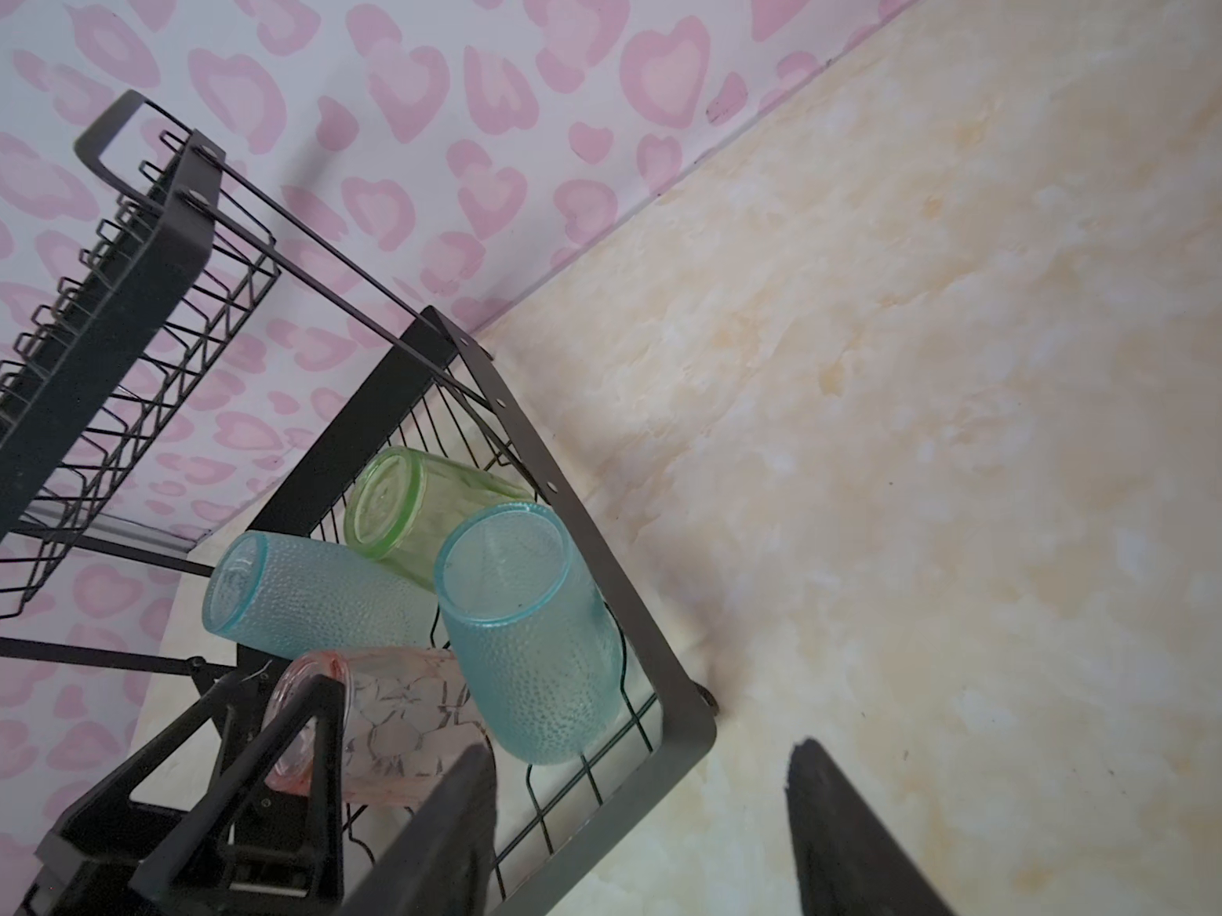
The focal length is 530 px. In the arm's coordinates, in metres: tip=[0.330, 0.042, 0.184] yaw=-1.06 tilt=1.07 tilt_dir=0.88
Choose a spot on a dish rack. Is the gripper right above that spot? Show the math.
Dish rack: pixel (187, 263)
Going straight down, the gripper lands at: (864, 779)
Gap right in the picture ≈ -0.171 m
Gap up in the picture ≈ 0.165 m
Picture right, in the arm's axes = (cos(yaw), sin(yaw)) = (cos(-1.06), sin(-1.06)) = (0.489, -0.872)
Picture up, in the arm's axes = (-sin(yaw), cos(yaw)) = (0.872, 0.489)
Move = gap right · picture right + gap up · picture up = -0.171 · (0.489, -0.872) + 0.165 · (0.872, 0.489) = (0.060, 0.230) m
Target = tip + move = (0.330, 0.042) + (0.060, 0.230) = (0.390, 0.272) m
Distance to move = √(0.060² + 0.230²) = 0.238 m
Lined up (within 0.02 m)? 0.238 ≥ 0.02, so no
